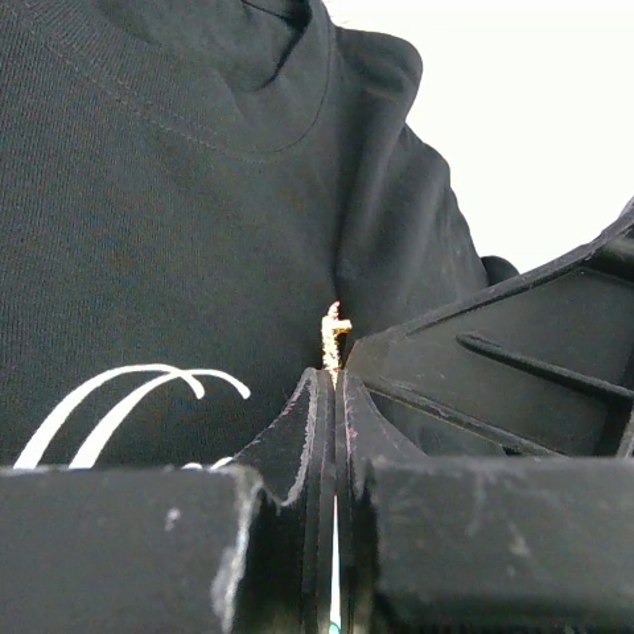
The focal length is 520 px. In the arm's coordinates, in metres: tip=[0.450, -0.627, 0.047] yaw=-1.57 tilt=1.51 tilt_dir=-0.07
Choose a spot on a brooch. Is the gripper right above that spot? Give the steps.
Brooch: at (333, 330)
Where the gripper would land: (333, 383)
Offset right in the picture ≈ 0.008 m
Offset up in the picture ≈ 0.025 m
Picture right, in the arm's axes = (cos(yaw), sin(yaw)) = (cos(-1.57), sin(-1.57)) = (0.001, -1.000)
Picture up, in the arm's axes = (-sin(yaw), cos(yaw)) = (1.000, 0.001)
Move = offset right × picture right + offset up × picture up = 0.008 × (0.001, -1.000) + 0.025 × (1.000, 0.001) = (0.025, -0.008) m
Goal = tip + move = (0.450, -0.627) + (0.025, -0.008) = (0.475, -0.635) m
Distance to move = √(0.025² + (-0.008)²) = 0.026 m
Lined up (within 0.02 m)? 0.026 ≥ 0.02, so no
